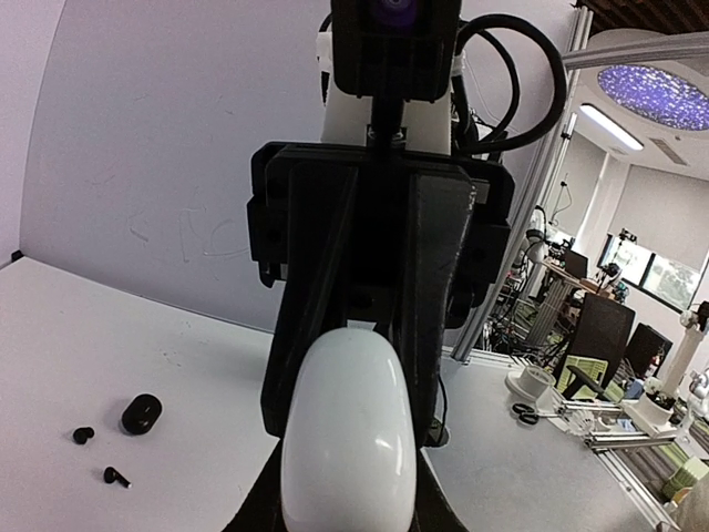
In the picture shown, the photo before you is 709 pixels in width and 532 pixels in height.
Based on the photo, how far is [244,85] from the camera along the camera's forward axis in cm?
61.5

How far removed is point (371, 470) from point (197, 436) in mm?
448

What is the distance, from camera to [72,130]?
584mm

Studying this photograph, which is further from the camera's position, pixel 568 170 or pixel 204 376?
pixel 568 170

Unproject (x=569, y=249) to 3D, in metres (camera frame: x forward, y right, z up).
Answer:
(2.880, 1.962, 0.084)

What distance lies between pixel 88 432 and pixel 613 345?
223.8 cm

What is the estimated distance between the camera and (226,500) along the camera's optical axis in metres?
0.341

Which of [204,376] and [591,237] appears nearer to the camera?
[204,376]

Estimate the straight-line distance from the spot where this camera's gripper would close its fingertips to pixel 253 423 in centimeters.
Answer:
43.6

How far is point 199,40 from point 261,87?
0.499 feet

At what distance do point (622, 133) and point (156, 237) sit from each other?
4.840 m

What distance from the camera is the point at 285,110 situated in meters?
0.641

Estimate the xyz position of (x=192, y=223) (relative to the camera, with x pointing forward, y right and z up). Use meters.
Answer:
(0.682, -0.291, 0.070)

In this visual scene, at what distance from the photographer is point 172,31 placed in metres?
0.558

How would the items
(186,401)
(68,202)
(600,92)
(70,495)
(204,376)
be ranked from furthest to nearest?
(600,92) → (68,202) → (204,376) → (186,401) → (70,495)

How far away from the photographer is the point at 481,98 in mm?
683

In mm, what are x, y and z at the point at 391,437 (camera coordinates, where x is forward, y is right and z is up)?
(60, 8, -31)

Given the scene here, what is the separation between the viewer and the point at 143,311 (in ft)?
2.054

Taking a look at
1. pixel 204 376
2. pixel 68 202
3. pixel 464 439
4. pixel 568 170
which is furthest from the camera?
pixel 568 170

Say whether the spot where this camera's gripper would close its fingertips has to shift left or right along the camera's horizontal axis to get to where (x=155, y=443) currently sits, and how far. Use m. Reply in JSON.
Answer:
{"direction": "left", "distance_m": 0.224}

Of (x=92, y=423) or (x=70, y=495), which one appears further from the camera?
(x=92, y=423)

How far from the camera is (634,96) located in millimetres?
2509

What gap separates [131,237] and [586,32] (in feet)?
3.567

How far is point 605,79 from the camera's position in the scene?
8.494ft

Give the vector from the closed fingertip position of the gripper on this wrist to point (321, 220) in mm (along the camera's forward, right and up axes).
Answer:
(17, -6, 64)

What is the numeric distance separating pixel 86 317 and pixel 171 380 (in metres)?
0.208

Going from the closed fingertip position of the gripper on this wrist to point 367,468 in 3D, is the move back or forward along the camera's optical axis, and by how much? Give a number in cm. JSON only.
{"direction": "back", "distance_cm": 3.9}
